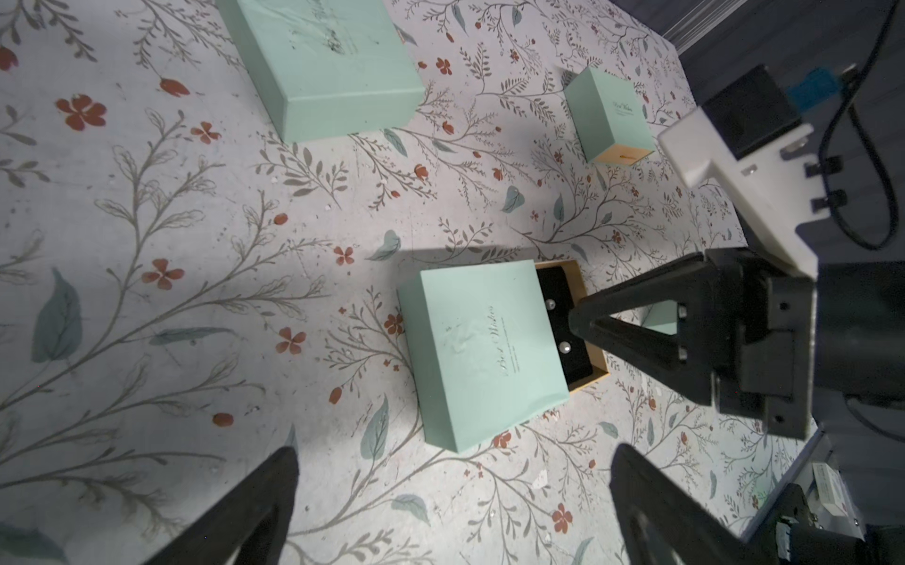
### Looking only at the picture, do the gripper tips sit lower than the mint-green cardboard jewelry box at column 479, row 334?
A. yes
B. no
A

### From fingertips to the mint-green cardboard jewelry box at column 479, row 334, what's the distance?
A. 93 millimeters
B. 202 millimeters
A

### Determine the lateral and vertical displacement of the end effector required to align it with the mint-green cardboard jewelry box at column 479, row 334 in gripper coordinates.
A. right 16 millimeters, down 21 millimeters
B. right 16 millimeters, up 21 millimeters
A

